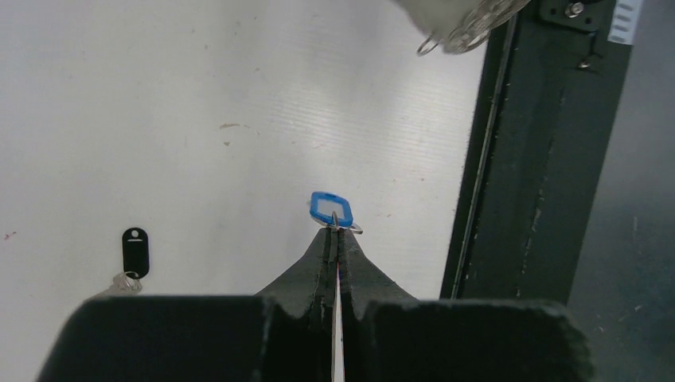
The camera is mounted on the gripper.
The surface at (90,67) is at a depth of 0.30 m.
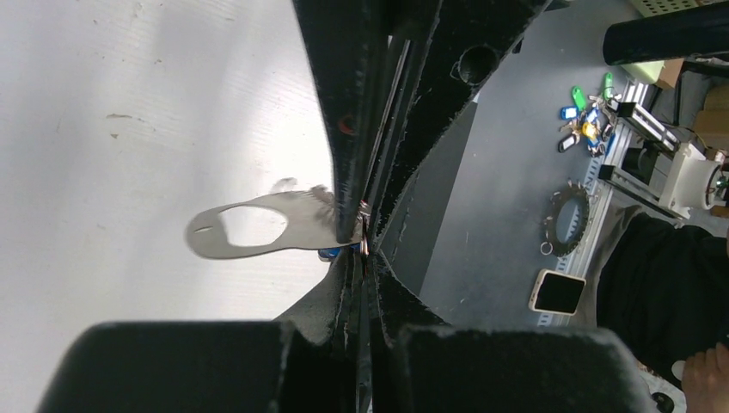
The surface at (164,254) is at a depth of 0.35 m.
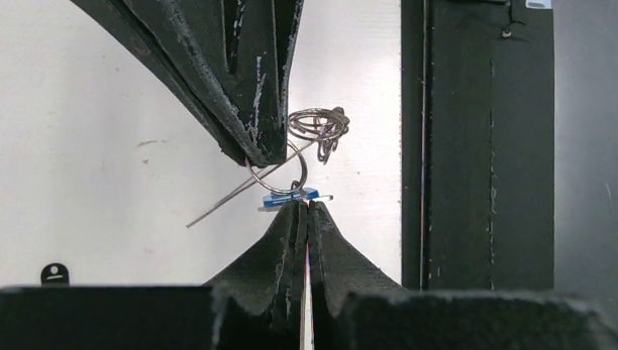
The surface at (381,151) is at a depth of 0.41 m.
